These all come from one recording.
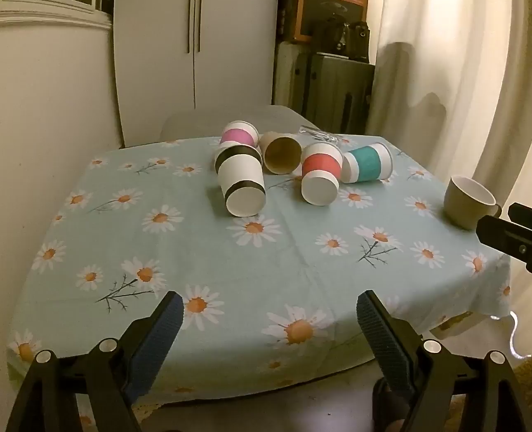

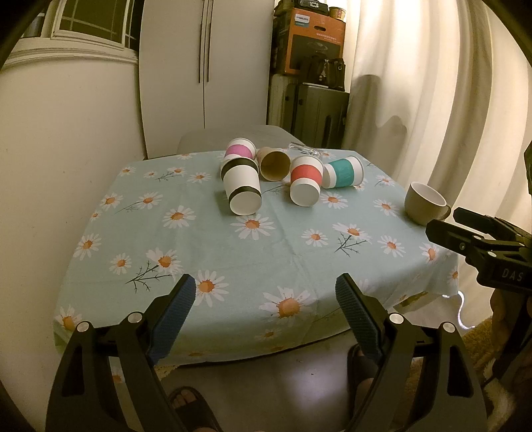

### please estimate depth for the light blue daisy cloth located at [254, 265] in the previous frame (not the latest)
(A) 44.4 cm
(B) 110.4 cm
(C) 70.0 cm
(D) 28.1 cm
D

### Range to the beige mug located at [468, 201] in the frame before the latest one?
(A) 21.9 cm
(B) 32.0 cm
B

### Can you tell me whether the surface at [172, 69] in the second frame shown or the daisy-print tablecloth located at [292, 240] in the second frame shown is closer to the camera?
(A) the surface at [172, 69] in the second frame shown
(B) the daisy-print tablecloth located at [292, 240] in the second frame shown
B

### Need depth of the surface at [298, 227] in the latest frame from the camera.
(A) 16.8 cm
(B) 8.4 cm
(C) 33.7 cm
C

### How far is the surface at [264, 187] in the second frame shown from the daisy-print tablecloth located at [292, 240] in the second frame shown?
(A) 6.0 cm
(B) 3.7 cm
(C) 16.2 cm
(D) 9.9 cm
C

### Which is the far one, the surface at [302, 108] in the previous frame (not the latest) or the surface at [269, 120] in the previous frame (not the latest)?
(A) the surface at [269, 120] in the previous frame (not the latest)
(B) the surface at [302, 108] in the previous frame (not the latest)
B

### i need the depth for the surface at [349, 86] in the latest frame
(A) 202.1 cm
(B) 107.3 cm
B

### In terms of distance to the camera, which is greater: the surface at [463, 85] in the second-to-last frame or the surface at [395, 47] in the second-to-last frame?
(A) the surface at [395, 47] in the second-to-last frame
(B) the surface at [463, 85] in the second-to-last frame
A

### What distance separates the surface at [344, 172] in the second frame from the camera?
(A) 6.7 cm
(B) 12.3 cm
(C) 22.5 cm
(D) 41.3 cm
D

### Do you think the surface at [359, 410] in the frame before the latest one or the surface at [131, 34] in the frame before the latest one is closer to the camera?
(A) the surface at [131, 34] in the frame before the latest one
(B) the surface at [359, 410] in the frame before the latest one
B

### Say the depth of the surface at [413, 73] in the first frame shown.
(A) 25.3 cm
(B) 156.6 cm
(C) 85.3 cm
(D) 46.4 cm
C

